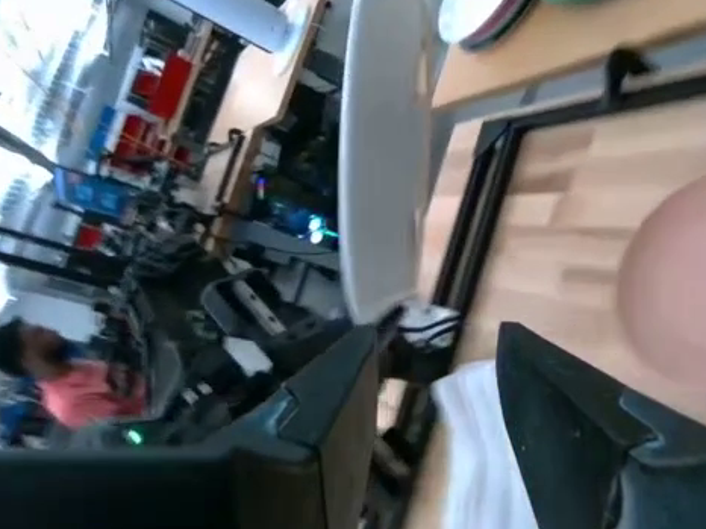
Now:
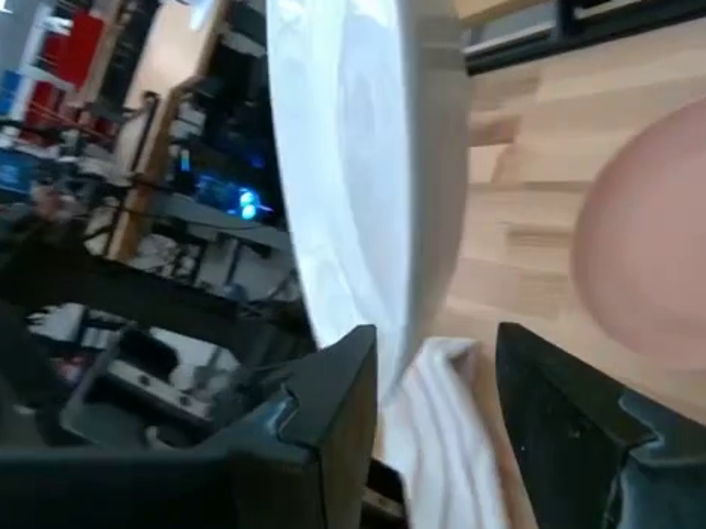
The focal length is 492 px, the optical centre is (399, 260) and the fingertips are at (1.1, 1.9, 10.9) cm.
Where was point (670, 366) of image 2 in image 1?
[696, 390]
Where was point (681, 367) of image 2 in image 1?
[705, 391]
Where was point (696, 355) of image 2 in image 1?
out of view
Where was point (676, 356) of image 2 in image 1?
[699, 381]
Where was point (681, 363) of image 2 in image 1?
[705, 387]
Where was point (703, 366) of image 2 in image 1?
out of view
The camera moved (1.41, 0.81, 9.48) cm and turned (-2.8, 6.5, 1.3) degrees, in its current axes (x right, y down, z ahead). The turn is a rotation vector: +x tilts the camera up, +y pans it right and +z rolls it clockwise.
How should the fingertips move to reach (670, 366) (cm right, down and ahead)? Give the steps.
Match in image 1: (696, 390)
Lens distortion: small
Without the rotation = (696, 390) rotated by (2.8, -6.5, -1.3) degrees = (624, 352)
Shift in x = 624 - 670 = -46 px
Pixels from centre = 624 - 399 = 225 px
Depth = (focal length · move right - pixels from centre · move ahead) / shift = (492 · 1.41 - 225 · 9.48) / (-46) = (693.72 - 2133) / (-46) = -1439.28 / (-46) = 31.3 cm
Right of the camera ≈ 17.4 cm
Down from the camera ≈ 6.8 cm
Offset = (right, down, depth) - fingertips = (17.4, 6.8, 31.3) - (1.1, 1.9, 10.9) = (16.3, 4.9, 20.4) cm
Between the fingers? no
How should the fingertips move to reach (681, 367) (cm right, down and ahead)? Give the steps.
Match in image 1: (705, 391)
Lens distortion: small
Without the rotation = (705, 391) rotated by (2.8, -6.5, -1.3) degrees = (632, 353)
Shift in x = 632 - 681 = -49 px
Pixels from centre = 632 - 399 = 233 px
Depth = (focal length · move right - pixels from centre · move ahead) / shift = (492 · 1.41 - 233 · 9.48) / (-49) = (693.72 - 2208.84) / (-49) = -1515.12 / (-49) = 30.9 cm
Right of the camera = (x - centre x) · depth / focal length = (681 - 399) · 30.9 / 492 = 17.7 cm
Down from the camera = (y - centre y) · depth / focal length = (367 - 260) · 30.9 / 492 = 6.7 cm
Offset = (right, down, depth) - fingertips = (17.7, 6.7, 30.9) - (1.1, 1.9, 10.9) = (16.6, 4.8, 20.0) cm
Between the fingers? no
